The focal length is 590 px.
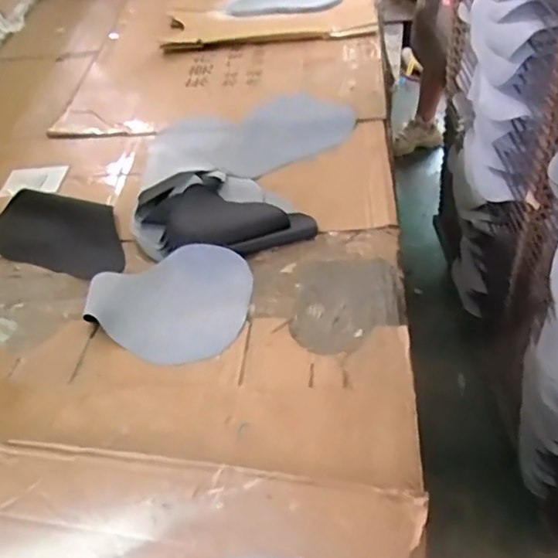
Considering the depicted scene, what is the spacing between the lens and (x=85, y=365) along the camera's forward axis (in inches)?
34.31

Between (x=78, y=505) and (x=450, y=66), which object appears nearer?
(x=78, y=505)

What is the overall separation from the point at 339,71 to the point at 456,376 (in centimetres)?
94.6

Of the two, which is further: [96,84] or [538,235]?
[96,84]

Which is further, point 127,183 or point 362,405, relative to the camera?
point 127,183

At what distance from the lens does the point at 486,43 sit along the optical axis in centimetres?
117.6

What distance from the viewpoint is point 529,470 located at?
4.244 feet

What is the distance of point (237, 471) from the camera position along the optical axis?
2.364 ft

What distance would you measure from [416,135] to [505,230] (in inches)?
45.73

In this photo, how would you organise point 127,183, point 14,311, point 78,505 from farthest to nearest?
point 127,183 > point 14,311 > point 78,505

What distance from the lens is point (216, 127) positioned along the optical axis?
1.36 metres

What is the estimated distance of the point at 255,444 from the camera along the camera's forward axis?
2.455 ft

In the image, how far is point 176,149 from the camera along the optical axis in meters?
1.33

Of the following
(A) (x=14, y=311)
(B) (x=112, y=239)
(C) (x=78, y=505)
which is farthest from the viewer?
(B) (x=112, y=239)

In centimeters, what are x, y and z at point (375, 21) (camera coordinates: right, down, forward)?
(27.3, -73.2, 166.2)

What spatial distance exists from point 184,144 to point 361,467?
34.59 inches

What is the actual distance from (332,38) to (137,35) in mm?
603

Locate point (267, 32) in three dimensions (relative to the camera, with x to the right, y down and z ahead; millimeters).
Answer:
(-35, -725, 1725)

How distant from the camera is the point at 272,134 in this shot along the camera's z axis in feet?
4.40

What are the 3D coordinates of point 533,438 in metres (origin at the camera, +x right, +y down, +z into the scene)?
(0.512, 0.321, 1.177)

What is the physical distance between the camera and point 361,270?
100.5 cm

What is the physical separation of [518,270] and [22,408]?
1.01 metres

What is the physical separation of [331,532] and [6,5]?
6.901 feet
